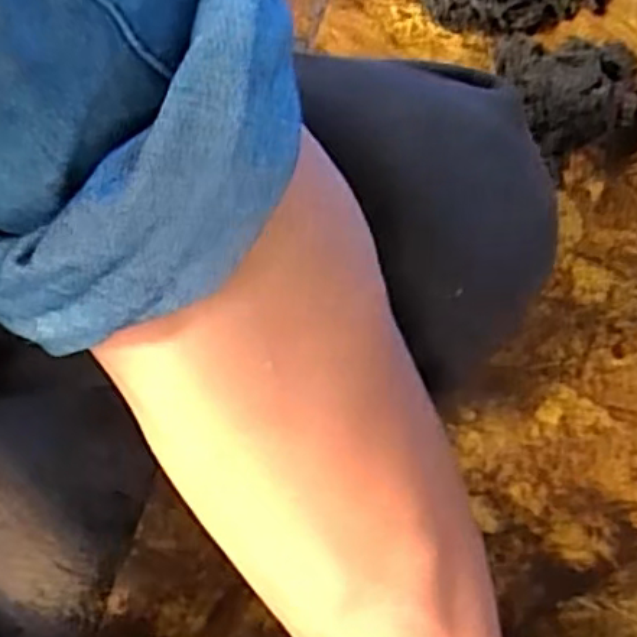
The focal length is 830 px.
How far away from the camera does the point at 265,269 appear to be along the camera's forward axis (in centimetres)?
20.4

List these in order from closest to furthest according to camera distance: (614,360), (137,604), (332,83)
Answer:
(332,83)
(137,604)
(614,360)

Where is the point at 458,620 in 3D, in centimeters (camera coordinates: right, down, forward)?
(4.4, 9.5, 26.5)

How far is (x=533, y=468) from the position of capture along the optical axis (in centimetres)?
75.7

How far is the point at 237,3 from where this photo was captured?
0.169 m

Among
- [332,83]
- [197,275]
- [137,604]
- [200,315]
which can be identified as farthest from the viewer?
[137,604]

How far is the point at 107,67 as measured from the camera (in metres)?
0.171

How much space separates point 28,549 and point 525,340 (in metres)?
0.484

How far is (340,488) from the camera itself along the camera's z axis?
23.7 cm

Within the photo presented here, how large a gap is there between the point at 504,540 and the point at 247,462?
0.561 meters

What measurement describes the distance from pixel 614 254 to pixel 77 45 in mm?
726

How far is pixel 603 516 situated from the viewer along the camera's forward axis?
754mm

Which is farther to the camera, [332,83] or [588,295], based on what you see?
[588,295]

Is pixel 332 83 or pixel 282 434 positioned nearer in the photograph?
pixel 282 434

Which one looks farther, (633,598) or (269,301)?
(633,598)

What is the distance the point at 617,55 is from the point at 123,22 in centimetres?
75.5

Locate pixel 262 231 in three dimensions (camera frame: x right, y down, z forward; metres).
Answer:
(-0.014, -0.021, 0.198)

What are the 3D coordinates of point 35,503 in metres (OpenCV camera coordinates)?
(-0.247, 0.161, 0.714)

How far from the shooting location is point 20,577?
70.1 cm

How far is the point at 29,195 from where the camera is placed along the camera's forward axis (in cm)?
17.8

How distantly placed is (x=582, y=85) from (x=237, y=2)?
667mm

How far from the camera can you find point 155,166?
0.547 ft
